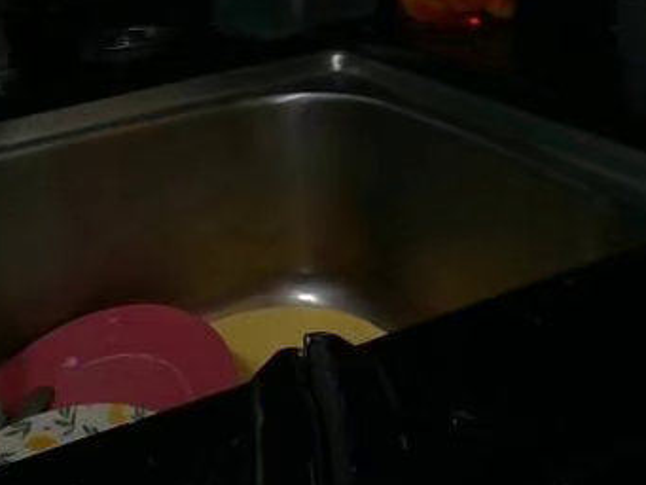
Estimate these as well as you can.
(1) I'd like the distance from the camera to the point at 8,311. Give it in centimetres.
Solution: about 55.6 centimetres
(2) I'd like the distance from the camera to the point at 576,169. Give it in centimetres.
Solution: about 42.4 centimetres
(3) I'd like the distance from the camera to the point at 317,275. Give it in centimetres.
Solution: about 62.7 centimetres
(4) I'd like the distance from the camera to the point at 247,10. Give it in centimetres.
Solution: about 60.9 centimetres
(5) I'd like the distance from the camera to the point at 527,156. Give it in centimetres.
Solution: about 44.8 centimetres
